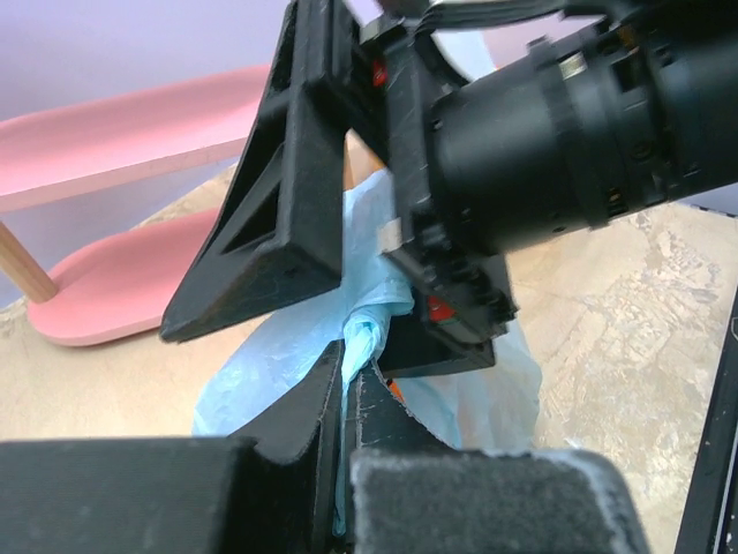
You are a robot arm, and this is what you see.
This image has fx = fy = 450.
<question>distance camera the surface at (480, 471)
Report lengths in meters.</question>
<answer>~0.033 meters</answer>
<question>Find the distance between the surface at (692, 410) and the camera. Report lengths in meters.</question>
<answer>~0.367 meters</answer>
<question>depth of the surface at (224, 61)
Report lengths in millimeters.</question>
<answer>~682 millimeters</answer>
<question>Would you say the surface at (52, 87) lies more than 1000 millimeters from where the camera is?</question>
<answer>no</answer>
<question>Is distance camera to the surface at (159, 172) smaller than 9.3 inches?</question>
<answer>no</answer>
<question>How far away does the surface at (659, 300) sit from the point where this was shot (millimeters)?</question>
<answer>~454 millimeters</answer>
